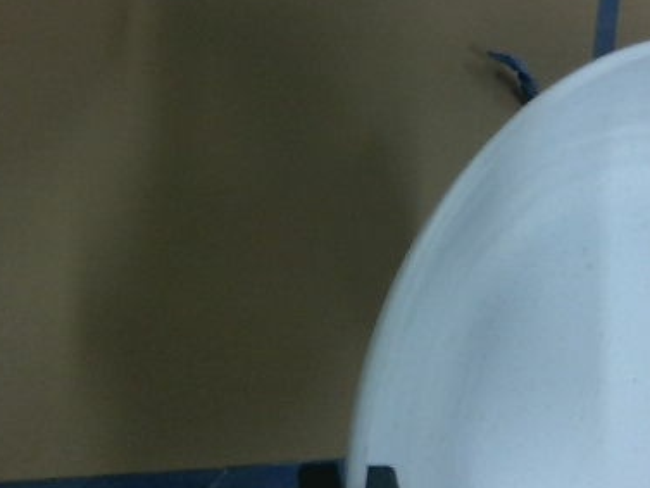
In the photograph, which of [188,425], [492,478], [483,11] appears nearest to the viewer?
[492,478]

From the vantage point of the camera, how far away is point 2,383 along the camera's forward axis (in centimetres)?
21.3

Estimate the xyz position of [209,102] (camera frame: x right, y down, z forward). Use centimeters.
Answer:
(-3.3, -4.0, 22.8)

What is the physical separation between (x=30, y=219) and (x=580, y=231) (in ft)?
0.458

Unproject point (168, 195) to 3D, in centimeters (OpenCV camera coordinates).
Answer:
(-4.4, -1.4, 22.6)

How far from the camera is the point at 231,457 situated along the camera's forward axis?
9.58 inches

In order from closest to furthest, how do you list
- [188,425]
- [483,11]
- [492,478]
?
[492,478] → [188,425] → [483,11]

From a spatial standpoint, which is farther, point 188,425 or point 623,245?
point 188,425

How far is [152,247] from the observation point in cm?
22.6

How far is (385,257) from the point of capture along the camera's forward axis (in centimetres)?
25.7

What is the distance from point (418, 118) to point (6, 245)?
0.129 meters

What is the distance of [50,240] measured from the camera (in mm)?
214

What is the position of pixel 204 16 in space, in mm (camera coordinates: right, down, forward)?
(-34, -64, 225)

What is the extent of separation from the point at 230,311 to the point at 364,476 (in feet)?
0.305

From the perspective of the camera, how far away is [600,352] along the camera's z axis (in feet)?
0.655

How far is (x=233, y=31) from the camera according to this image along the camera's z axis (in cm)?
22.9

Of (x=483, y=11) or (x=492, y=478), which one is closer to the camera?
(x=492, y=478)

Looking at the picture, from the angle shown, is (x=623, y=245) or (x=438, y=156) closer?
(x=623, y=245)

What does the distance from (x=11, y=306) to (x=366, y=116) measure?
4.62 inches

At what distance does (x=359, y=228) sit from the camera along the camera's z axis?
252 millimetres

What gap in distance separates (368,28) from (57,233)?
0.362 ft

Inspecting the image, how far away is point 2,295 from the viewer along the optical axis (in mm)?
211
